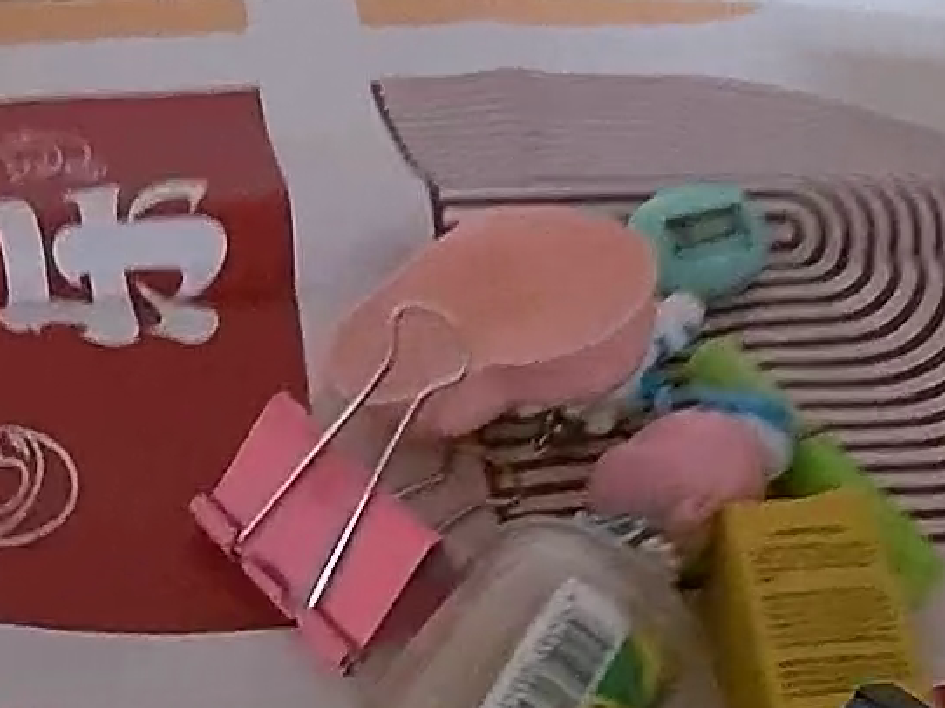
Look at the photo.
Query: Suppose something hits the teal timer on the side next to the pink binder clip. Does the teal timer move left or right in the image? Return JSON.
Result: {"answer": "right"}
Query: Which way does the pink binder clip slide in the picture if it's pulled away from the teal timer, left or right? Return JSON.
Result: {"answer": "left"}
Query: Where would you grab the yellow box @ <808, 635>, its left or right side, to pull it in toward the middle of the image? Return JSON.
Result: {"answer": "left"}
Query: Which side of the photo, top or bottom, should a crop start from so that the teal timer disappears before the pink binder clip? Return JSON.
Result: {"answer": "top"}
